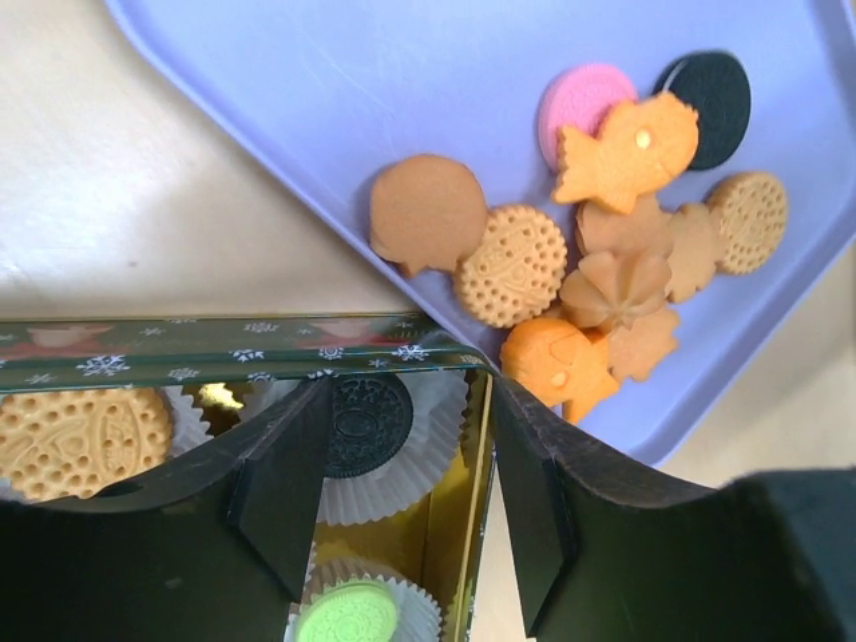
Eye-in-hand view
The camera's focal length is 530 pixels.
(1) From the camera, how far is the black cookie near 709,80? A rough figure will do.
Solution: 209 millimetres
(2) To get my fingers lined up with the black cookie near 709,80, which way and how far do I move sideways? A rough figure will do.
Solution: 118 millimetres right
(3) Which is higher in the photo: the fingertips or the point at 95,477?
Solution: the fingertips
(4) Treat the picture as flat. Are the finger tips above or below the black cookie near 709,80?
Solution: below
